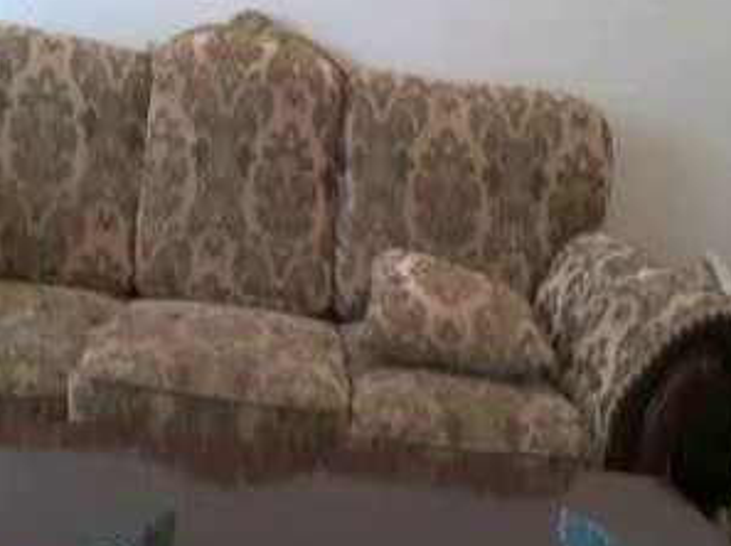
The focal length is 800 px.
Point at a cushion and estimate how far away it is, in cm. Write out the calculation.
Location: (249, 97)
Edge pixels: (149, 156), (336, 168)
Span in pixels = √((336 - 149)² + (168 - 156)²) = 187 px
Real span ≈ 51.4 cm
Distance = focal length × real span / span in pixels = 800 × 51.4 / 187 = 219.9 cm
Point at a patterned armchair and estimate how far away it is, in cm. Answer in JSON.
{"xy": [168, 217], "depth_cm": 218.1}
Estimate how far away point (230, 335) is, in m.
1.83
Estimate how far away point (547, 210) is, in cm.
220.7
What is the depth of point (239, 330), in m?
1.90
